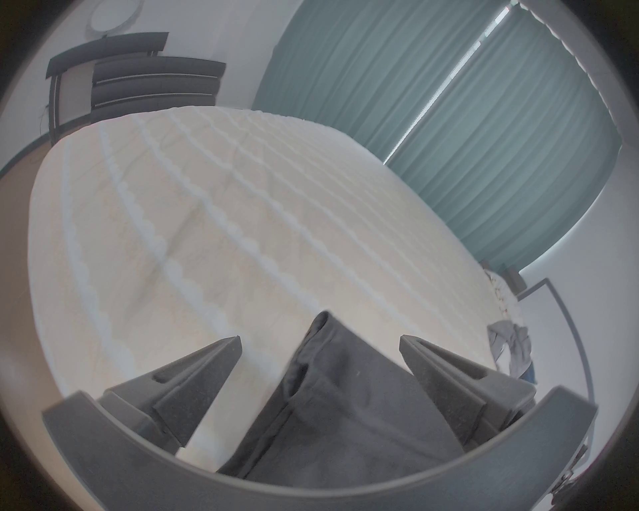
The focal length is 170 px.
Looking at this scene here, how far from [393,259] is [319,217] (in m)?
0.167

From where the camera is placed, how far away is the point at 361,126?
1.239 meters

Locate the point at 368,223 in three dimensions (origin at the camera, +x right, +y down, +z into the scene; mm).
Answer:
(106, -68, 356)

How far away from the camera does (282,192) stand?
0.882 feet

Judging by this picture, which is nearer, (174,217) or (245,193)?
(174,217)

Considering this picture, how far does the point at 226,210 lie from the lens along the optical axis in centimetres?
19.2

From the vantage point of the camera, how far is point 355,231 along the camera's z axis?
1.018ft

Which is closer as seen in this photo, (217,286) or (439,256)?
(217,286)

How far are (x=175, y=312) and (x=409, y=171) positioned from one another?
1623 millimetres

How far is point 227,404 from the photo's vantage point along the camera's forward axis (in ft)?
0.297

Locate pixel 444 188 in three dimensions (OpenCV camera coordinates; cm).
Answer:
(104.2, -55.3, 117.6)

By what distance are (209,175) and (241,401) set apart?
10.48 inches

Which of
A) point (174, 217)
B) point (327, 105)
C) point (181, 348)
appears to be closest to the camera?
point (181, 348)

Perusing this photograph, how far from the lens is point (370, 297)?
0.232 m

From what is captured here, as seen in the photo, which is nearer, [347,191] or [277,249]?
[277,249]

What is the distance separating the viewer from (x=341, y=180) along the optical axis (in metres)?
0.426

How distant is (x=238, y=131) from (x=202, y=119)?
93 millimetres

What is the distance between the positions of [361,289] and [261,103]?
2.258m

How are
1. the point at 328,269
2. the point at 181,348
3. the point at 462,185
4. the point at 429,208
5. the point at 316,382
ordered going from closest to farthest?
the point at 181,348
the point at 316,382
the point at 328,269
the point at 429,208
the point at 462,185

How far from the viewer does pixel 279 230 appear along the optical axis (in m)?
0.219

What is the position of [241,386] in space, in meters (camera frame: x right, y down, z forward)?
(-0.059, 0.099, 0.105)

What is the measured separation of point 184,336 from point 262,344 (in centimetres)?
6.4

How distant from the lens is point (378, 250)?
0.313 meters
